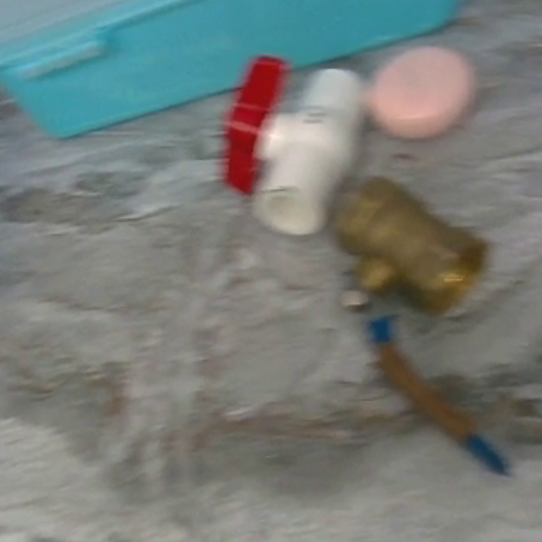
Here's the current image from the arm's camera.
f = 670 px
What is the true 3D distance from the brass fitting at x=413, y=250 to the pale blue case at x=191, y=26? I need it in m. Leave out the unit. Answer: 0.172
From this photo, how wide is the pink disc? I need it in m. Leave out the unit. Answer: 0.049
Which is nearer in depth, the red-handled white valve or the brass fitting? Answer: brass fitting
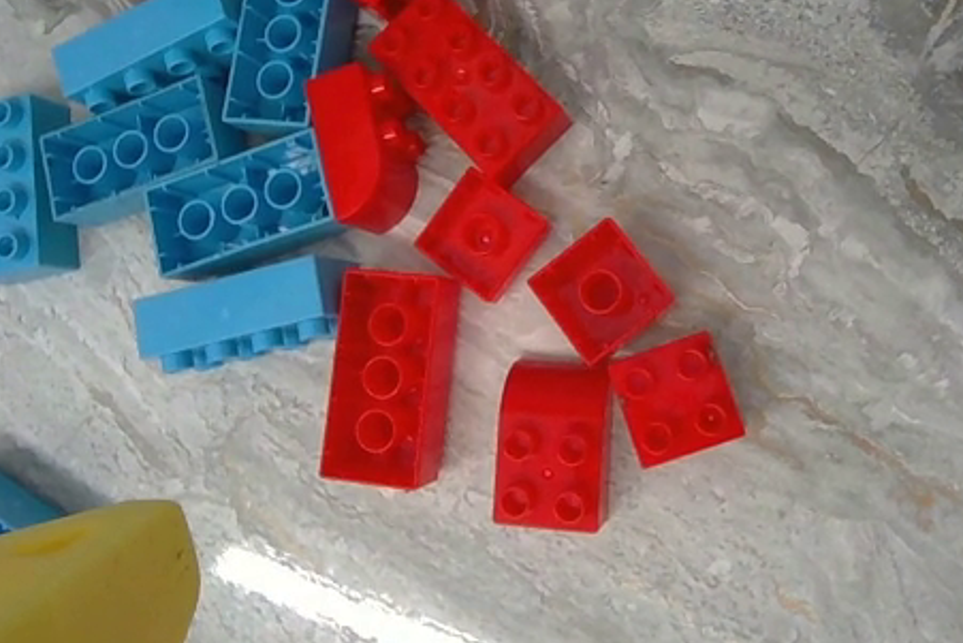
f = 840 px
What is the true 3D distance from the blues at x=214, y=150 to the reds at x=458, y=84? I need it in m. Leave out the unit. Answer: 0.083
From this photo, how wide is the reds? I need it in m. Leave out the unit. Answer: 0.032
